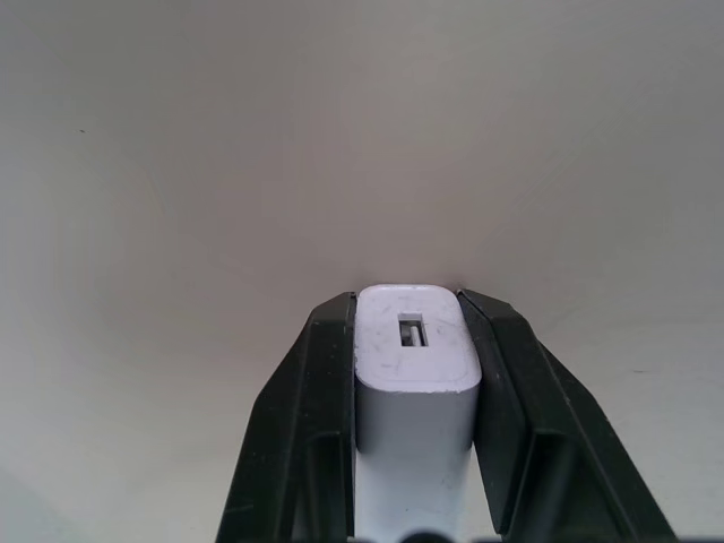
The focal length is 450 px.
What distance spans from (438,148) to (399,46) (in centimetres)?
2.0

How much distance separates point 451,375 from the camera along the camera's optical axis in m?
0.08

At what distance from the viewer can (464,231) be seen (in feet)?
0.31

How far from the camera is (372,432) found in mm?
79

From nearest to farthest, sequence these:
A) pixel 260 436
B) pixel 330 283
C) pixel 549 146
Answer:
pixel 260 436 → pixel 549 146 → pixel 330 283

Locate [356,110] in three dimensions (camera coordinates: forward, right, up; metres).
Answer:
(0.085, -0.001, 0.031)

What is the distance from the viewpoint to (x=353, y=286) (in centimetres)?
10.4

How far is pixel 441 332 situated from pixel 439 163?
0.03 m

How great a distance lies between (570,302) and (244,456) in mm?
77

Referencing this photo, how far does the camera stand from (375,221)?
9.6cm

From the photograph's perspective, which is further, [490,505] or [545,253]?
[545,253]

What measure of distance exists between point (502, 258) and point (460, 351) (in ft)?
0.09

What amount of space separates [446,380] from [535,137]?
0.159 feet

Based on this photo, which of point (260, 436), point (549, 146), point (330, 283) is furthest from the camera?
point (330, 283)

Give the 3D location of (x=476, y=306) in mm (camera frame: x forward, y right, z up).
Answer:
(87, 23, -6)

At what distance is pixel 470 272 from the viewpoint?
100 millimetres

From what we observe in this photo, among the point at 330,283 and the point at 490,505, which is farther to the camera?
the point at 330,283

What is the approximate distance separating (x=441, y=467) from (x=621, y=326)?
0.179ft

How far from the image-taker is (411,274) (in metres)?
0.10

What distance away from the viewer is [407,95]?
0.08 meters

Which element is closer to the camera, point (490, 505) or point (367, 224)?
point (490, 505)

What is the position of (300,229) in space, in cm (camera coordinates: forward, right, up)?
(9.9, -1.3, 1.0)

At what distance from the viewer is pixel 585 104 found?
0.08 meters
